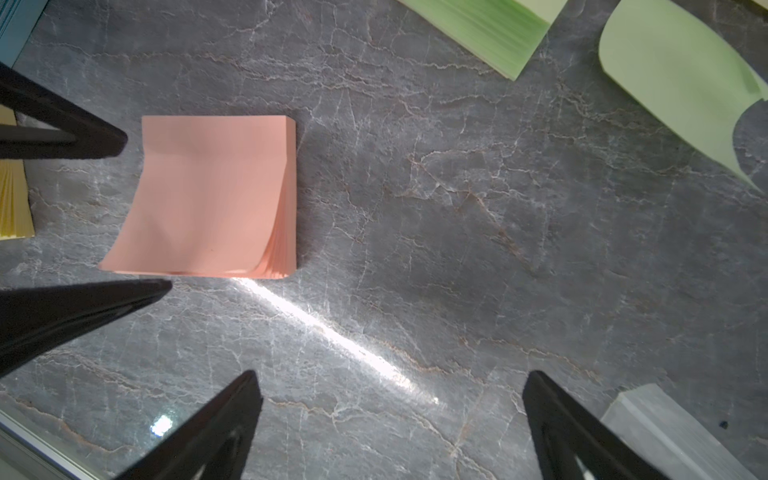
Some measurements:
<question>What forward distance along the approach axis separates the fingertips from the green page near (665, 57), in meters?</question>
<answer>0.089 m more.</answer>
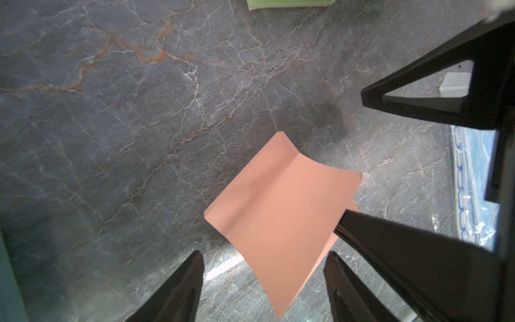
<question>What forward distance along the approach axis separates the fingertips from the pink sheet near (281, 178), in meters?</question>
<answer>0.053 m more.</answer>
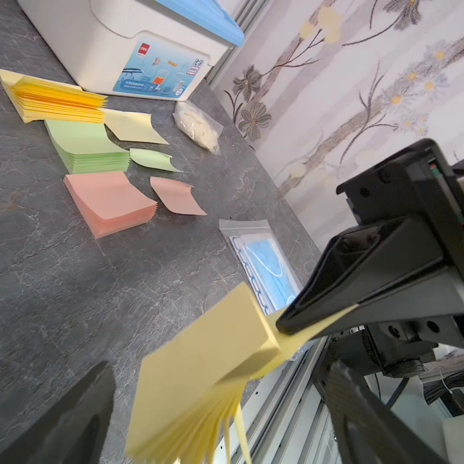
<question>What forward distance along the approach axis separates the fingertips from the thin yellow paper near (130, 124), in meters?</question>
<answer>0.396 m more.</answer>
